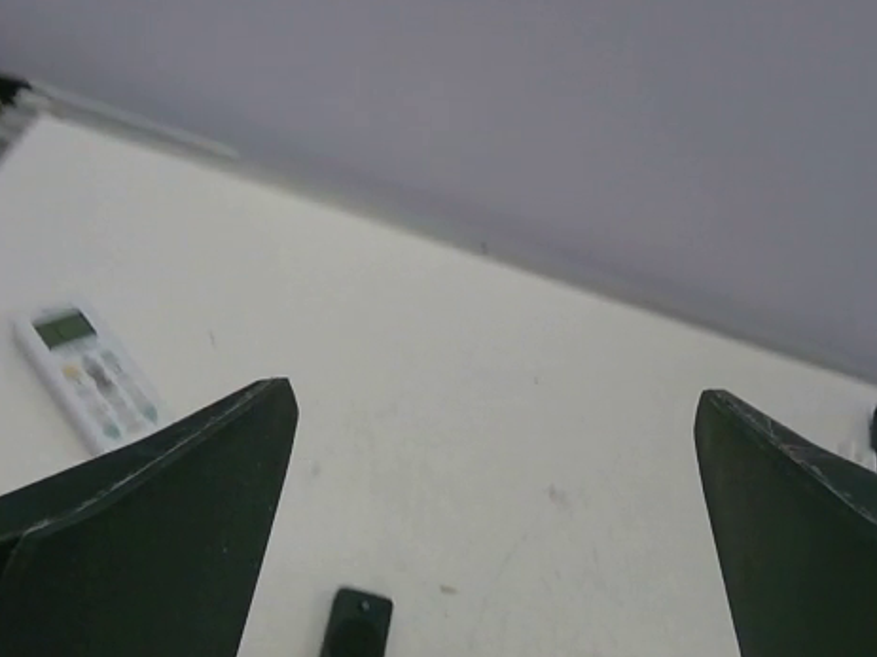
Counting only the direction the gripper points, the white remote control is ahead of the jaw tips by 6.6 inches.
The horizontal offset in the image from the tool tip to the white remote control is 10.0 inches to the left.
